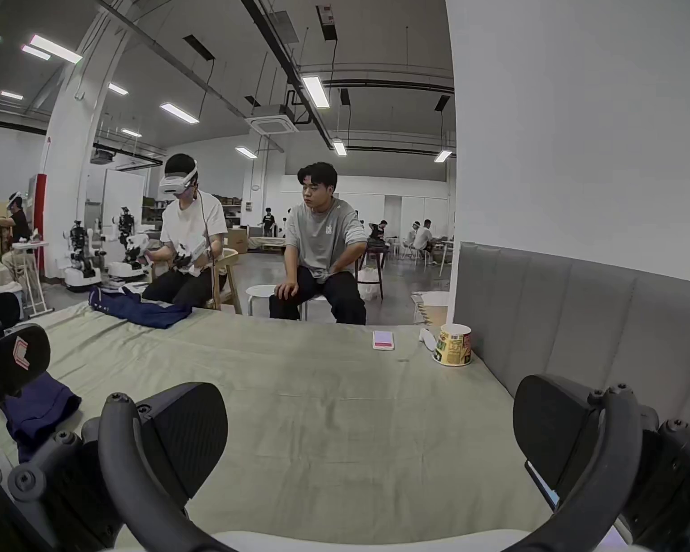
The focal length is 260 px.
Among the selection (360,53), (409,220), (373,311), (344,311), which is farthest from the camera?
(409,220)

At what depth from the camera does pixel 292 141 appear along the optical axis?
7.815m

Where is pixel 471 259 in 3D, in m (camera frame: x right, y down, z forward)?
(0.469, -0.057, 0.871)

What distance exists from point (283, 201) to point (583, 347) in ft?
27.933

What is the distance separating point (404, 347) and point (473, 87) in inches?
50.83

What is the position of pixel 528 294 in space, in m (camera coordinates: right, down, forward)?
(0.435, 0.053, 0.504)

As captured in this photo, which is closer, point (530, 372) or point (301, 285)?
point (530, 372)

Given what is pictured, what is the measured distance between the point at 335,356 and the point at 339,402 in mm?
237

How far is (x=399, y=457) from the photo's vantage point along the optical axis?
39.6cm

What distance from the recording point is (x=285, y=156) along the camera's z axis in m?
7.912

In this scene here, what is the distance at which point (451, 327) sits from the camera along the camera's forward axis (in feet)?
2.569

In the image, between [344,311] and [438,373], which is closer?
[438,373]

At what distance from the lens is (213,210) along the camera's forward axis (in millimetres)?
1432

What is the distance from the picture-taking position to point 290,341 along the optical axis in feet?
2.922

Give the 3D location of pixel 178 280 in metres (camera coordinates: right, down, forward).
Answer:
(-1.009, 0.047, 1.355)

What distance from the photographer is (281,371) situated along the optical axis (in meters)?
0.694

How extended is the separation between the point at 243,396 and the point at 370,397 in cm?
31.0

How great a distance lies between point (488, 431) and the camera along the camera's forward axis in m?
0.429

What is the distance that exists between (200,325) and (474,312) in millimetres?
1055

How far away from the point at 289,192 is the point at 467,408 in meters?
8.362

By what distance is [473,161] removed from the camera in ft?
3.440

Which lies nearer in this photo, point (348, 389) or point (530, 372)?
point (530, 372)

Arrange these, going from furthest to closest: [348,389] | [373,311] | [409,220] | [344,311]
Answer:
[409,220], [373,311], [344,311], [348,389]
